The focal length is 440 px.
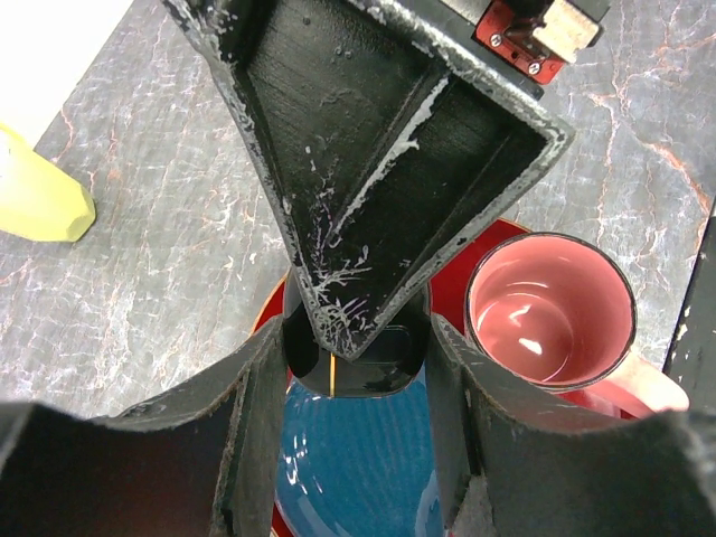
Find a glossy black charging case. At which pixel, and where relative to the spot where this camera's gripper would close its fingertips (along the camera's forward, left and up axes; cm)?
(379, 364), offset (-2.0, -0.6, -0.9)

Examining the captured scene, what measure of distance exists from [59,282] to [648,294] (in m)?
0.559

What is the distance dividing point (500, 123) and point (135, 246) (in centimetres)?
45.6

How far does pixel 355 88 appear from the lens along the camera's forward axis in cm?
8.6

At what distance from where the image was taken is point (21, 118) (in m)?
0.544

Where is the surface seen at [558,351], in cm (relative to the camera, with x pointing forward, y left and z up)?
(32.5, -14.5, -6.1)

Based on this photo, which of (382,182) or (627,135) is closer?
(382,182)

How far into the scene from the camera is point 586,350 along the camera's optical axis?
287 millimetres

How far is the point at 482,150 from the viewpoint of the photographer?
0.089m

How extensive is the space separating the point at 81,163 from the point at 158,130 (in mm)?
103

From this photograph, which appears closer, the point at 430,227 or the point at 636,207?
the point at 430,227

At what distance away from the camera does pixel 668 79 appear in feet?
1.261

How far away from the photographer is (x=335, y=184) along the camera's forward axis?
9.6 centimetres

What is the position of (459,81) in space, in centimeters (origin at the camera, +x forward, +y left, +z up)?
(8.1, -1.8, 3.5)

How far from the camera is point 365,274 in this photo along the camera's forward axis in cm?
10.5

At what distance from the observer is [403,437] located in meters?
0.320

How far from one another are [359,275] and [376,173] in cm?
2.7

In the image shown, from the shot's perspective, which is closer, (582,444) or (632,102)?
(582,444)
